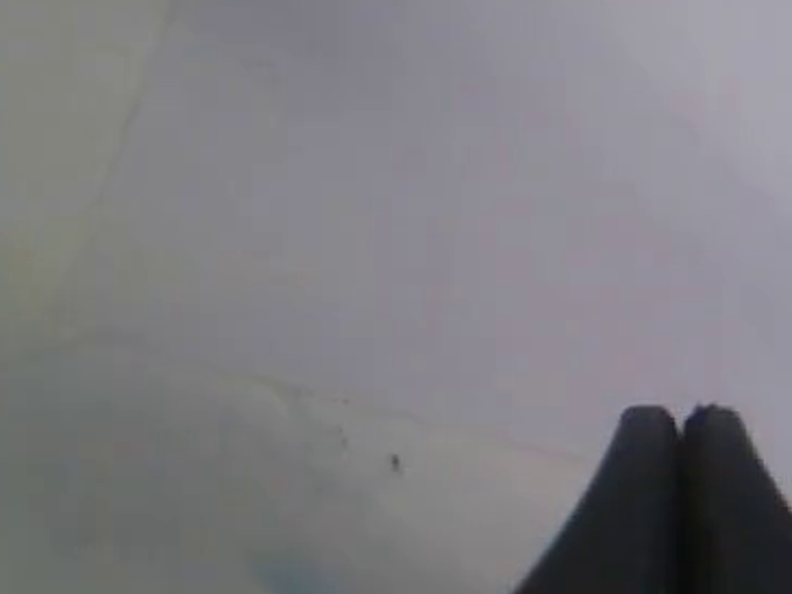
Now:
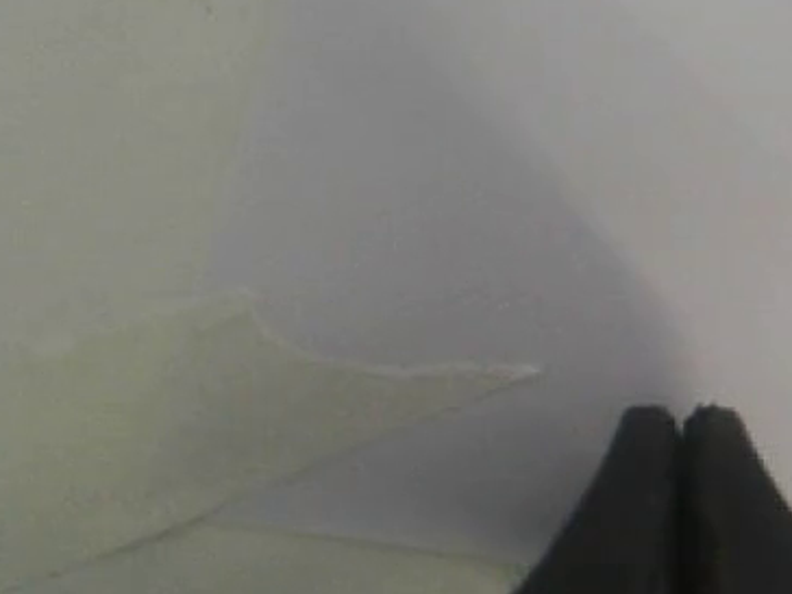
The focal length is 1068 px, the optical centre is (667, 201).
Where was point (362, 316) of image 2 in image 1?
[198, 232]
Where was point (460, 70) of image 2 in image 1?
[267, 93]
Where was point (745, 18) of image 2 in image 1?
[456, 72]
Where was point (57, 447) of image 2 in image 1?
[6, 291]
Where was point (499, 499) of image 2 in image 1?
[285, 352]
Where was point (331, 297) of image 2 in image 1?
[179, 219]
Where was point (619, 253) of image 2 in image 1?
[370, 208]
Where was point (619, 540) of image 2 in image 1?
on the gripper
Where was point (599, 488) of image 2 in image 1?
on the gripper
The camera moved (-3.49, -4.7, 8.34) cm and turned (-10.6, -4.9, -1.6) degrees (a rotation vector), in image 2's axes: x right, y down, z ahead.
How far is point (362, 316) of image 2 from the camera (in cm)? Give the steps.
In image 1: (198, 232)
Lens distortion: small
Without the rotation = (198, 232) rotated by (10.6, 4.9, 1.6) degrees = (300, 24)
Shift in y = 24 - 316 = -292 px
Pixels from centre = 24 - 201 = -177 px
Depth = (focal length · move down - pixels from centre · move ahead) / shift = (1068 · (-4.7) - (-177) · 8.34) / (-292) = (-5019.6 - (-1476.18)) / (-292) = -3543.42 / (-292) = 12.1 cm
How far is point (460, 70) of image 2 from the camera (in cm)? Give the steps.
In image 1: (267, 93)
Lens distortion: small
Without the rotation = (267, 93) rotated by (10.6, 4.9, 1.6) degrees = (362, -117)
Shift in y = -117 - 70 = -187 px
Pixels from centre = -117 - 201 = -318 px
Depth = (focal length · move down - pixels from centre · move ahead) / shift = (1068 · (-4.7) - (-318) · 8.34) / (-187) = (-5019.6 - (-2652.12)) / (-187) = -2367.48 / (-187) = 12.7 cm
